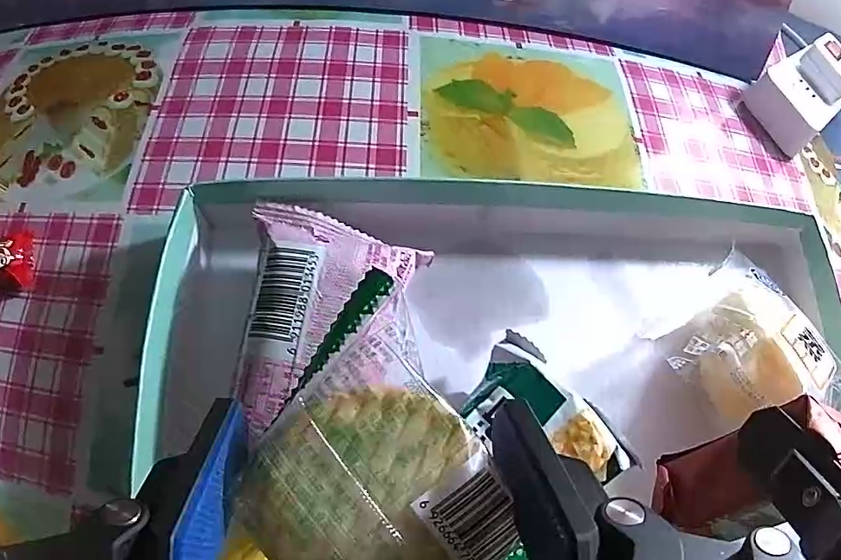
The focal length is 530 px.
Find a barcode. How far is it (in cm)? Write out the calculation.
Pixel: (288, 275)
Edges: (274, 340), (294, 247)
Span in pixels = √((294 − 274)² + (340 − 247)²) = 95 px
True span ≈ 3.1 cm
Depth = focal length × true span ÷ span in pixels = 530 × 3.1 ÷ 95 = 17.3 cm
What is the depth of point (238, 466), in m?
0.103
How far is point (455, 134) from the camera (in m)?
0.239
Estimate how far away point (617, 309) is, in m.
0.202
